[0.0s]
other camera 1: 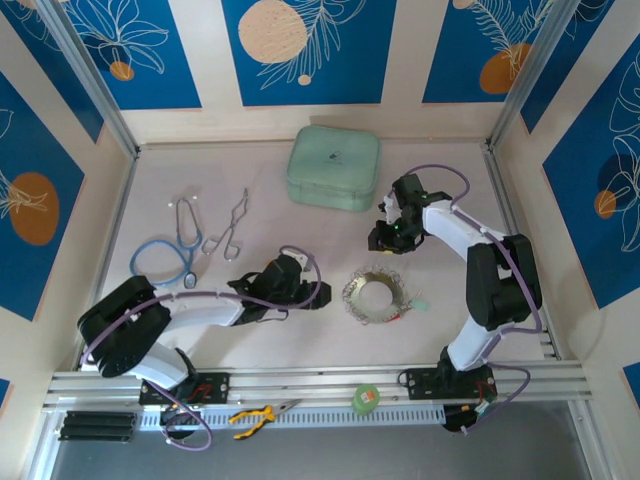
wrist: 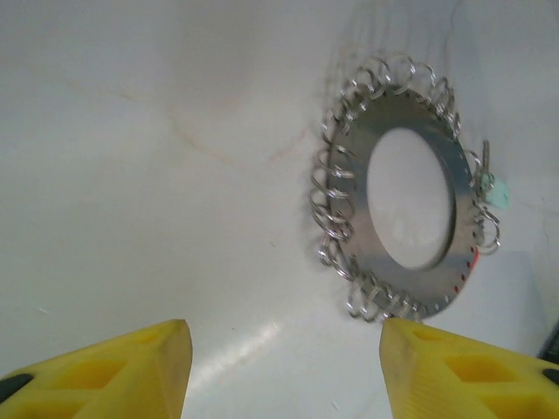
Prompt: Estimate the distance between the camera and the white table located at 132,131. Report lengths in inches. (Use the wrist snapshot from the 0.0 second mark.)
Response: 4.7in.

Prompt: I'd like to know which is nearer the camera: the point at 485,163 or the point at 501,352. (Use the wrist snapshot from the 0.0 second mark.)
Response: The point at 501,352.

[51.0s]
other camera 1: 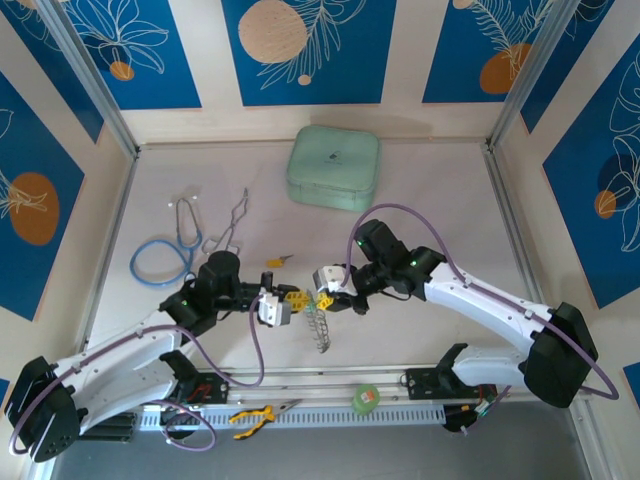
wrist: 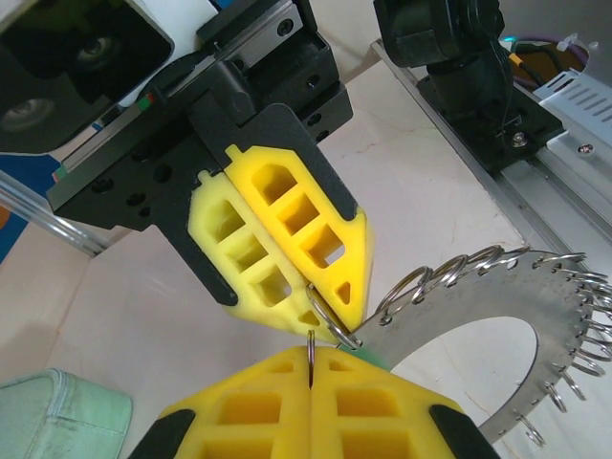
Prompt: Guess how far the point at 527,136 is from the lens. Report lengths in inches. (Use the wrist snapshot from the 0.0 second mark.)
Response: 12.9in.

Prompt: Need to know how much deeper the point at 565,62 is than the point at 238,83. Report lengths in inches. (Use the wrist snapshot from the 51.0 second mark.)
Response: 10.2in.

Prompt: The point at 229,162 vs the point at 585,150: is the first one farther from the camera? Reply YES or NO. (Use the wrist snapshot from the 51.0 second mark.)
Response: NO.

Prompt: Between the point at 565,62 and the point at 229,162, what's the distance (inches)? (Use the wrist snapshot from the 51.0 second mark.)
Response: 15.9in.

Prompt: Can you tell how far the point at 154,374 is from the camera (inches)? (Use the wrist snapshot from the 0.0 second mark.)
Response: 2.8in.

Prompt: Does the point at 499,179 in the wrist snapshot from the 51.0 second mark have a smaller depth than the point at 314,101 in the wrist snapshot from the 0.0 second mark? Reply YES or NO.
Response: NO.

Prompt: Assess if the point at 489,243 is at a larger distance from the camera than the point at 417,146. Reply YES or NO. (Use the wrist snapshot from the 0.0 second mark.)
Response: YES.

